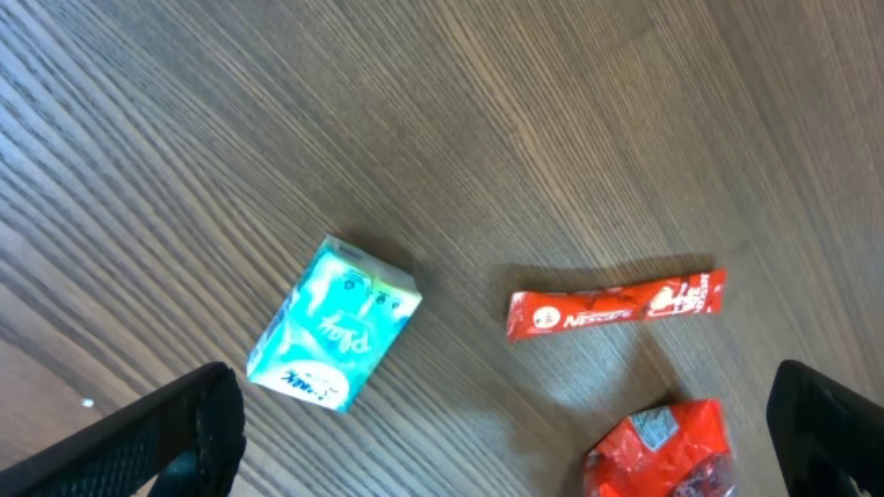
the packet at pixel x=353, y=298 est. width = 5.2 cm
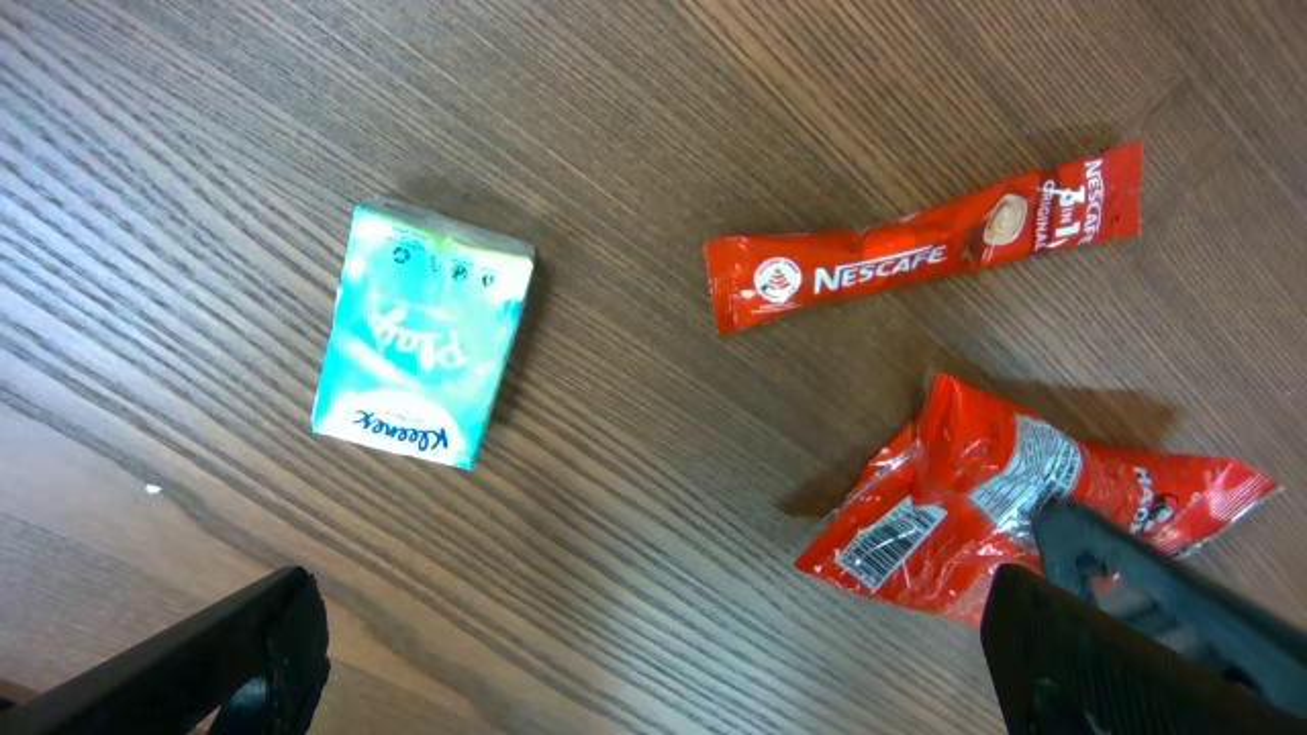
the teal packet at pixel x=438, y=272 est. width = 5.0 cm
